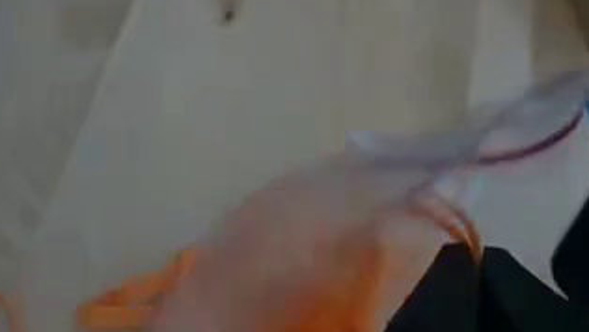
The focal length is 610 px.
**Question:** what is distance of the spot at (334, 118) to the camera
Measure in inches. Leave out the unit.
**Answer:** 11.5

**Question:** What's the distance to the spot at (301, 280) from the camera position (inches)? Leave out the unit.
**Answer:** 10.2

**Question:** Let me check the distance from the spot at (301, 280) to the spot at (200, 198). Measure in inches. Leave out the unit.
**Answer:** 2.1

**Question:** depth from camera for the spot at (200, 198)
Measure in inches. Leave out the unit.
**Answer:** 10.1

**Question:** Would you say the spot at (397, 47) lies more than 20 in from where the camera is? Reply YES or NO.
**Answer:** NO

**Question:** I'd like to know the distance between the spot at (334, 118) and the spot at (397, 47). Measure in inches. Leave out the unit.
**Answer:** 2.4

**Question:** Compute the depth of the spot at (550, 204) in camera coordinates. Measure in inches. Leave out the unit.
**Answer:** 12.8

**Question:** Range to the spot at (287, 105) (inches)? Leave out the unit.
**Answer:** 11.2

